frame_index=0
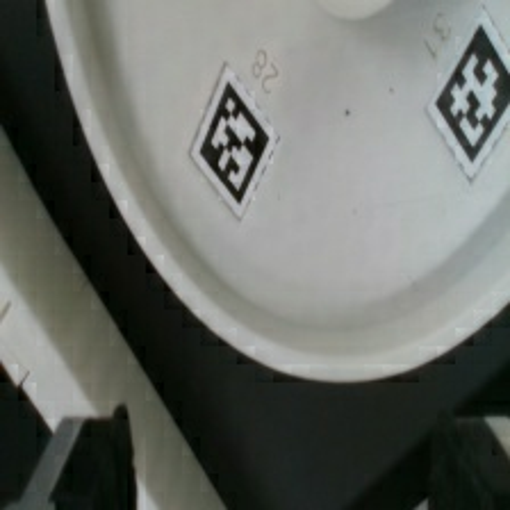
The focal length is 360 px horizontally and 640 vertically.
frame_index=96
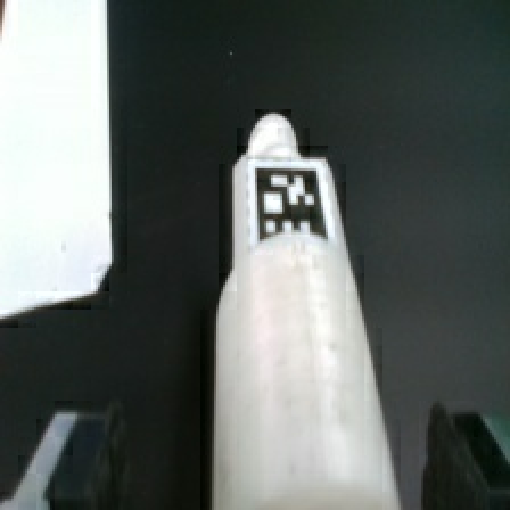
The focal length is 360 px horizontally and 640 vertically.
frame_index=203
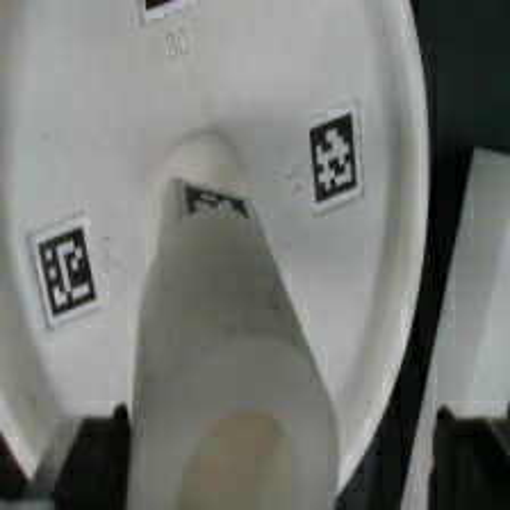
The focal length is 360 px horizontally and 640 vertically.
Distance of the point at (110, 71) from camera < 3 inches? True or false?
false
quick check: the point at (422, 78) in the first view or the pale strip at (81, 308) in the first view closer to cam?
the point at (422, 78) in the first view
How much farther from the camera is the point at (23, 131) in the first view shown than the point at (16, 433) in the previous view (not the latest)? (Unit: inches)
1.6 inches
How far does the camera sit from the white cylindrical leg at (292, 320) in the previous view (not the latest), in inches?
approx. 3.1 inches
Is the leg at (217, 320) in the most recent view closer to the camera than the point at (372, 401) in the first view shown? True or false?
true
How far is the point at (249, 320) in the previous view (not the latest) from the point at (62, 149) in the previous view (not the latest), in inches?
approx. 4.3 inches
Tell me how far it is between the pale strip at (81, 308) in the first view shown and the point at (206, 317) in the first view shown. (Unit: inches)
approx. 2.2 inches
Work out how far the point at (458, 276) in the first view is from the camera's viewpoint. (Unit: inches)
approx. 5.7 inches
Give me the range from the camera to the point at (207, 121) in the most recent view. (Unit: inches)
approx. 6.3 inches
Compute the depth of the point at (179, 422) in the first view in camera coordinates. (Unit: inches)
approx. 6.8 inches
